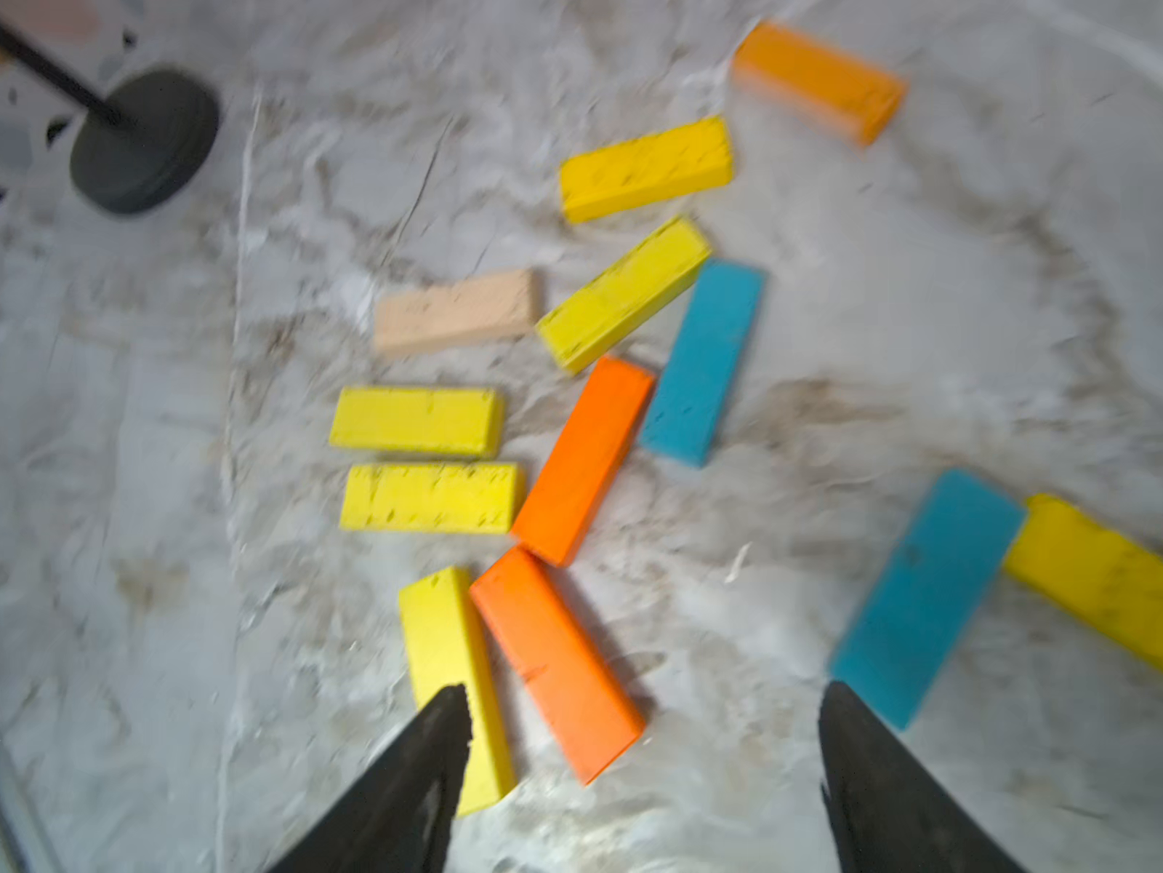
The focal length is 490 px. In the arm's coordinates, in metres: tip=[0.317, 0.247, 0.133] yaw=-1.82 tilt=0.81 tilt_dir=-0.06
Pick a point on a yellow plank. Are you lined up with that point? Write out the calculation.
Yellow plank: at (434, 498)
Where the gripper would land if lowered straight down: (703, 660)
Error right in the image ≈ -0.123 m
Error up in the image ≈ 0.064 m
Image right, in the arm's axes = (cos(yaw), sin(yaw)) = (cos(-1.82), sin(-1.82)) = (-0.247, -0.969)
Image up, in the arm's axes = (-sin(yaw), cos(yaw)) = (0.969, -0.247)
Move = error right × image right + error up × image up = -0.123 × (-0.247, -0.969) + 0.064 × (0.969, -0.247) = (0.092, 0.103) m
Goal = tip + move = (0.317, 0.247) + (0.092, 0.103) = (0.409, 0.350) m
Length of the move = √(0.092² + 0.103²) = 0.138 m
Lined up (within 0.02 m)? 0.138 ≥ 0.02, so no
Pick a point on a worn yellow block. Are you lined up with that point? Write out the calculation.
Worn yellow block: at (666, 165)
Where the gripper would land if lowered straight down: (703, 660)
Error right in the image ≈ -0.010 m
Error up in the image ≈ 0.221 m
Image right, in the arm's axes = (cos(yaw), sin(yaw)) = (cos(-1.82), sin(-1.82)) = (-0.247, -0.969)
Image up, in the arm's axes = (-sin(yaw), cos(yaw)) = (0.969, -0.247)
Move = error right × image right + error up × image up = -0.010 × (-0.247, -0.969) + 0.221 × (0.969, -0.247) = (0.217, -0.045) m
Goal = tip + move = (0.317, 0.247) + (0.217, -0.045) = (0.534, 0.202) m
Length of the move = √(0.217² + (-0.045)²) = 0.222 m
Lined up (within 0.02 m)? 0.222 ≥ 0.02, so no
